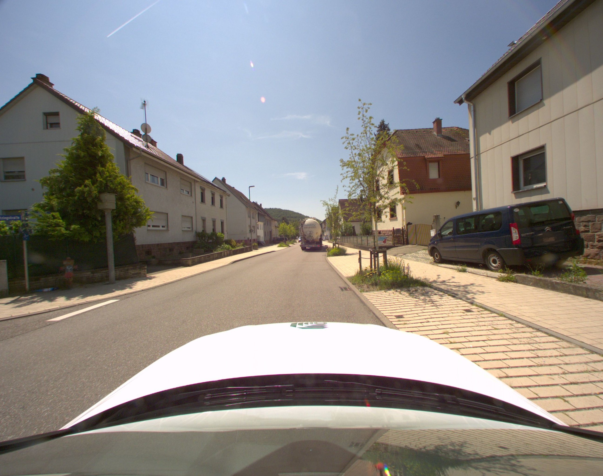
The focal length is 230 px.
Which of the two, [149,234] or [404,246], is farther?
[404,246]

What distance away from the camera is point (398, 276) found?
6553 millimetres

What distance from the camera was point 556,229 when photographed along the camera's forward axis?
19.3 feet

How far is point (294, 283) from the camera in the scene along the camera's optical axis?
7735 mm

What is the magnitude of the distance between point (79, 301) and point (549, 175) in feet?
47.7

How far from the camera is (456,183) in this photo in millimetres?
17678

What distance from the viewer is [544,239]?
19.4ft

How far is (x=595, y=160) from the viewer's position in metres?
6.13

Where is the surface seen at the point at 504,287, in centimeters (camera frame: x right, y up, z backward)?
(472, -119, -535)

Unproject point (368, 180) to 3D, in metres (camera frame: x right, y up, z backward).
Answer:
(1.87, 1.64, -6.72)

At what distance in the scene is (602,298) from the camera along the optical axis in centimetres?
409

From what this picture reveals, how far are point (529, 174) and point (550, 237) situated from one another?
3929 millimetres

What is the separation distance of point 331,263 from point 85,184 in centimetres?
1170

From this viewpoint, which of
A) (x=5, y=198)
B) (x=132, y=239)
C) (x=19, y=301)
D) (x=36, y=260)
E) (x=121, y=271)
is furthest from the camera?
(x=5, y=198)

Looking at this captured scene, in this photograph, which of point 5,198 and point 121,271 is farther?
point 5,198

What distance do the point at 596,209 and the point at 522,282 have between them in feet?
10.8

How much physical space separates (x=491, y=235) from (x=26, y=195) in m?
22.6

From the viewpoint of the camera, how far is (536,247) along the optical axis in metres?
5.95

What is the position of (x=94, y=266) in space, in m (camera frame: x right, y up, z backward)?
(-7.79, -1.08, -8.31)

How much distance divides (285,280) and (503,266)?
21.9 ft

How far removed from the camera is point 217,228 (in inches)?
1020

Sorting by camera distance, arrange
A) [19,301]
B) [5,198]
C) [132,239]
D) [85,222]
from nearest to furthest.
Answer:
[19,301], [85,222], [132,239], [5,198]
